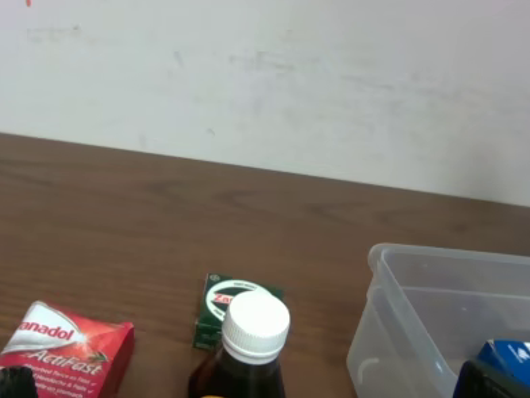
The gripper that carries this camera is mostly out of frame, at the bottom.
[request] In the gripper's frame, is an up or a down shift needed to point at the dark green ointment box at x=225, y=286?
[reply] down
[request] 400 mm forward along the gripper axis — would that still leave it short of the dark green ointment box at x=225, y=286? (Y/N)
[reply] N
